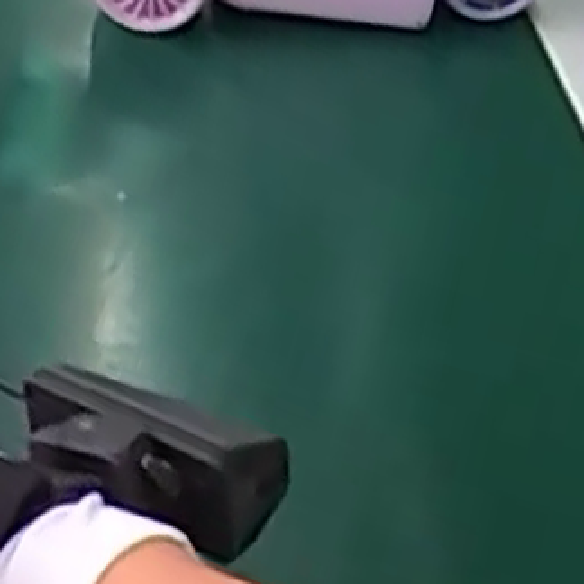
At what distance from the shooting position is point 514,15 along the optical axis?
2.198 ft

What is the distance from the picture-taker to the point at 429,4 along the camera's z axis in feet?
2.141

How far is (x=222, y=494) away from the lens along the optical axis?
31.8cm

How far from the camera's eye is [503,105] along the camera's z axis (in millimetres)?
656

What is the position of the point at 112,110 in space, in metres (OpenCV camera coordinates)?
(-0.088, -0.089, 0.641)

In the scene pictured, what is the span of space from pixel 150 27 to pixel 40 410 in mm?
329

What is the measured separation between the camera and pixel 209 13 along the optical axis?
66.3 cm

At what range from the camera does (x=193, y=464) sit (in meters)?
0.318

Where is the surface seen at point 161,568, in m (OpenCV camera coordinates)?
(-0.028, 0.060, 0.285)

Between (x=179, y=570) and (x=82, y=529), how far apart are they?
1.06 inches

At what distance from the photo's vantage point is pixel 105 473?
31.1cm

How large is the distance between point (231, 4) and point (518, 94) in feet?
0.489

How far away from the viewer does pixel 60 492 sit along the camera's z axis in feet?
0.989

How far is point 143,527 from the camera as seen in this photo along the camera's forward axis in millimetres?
297

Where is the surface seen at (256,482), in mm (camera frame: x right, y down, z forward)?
(-9, 47, 328)

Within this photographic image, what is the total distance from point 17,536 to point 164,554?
1.33 inches
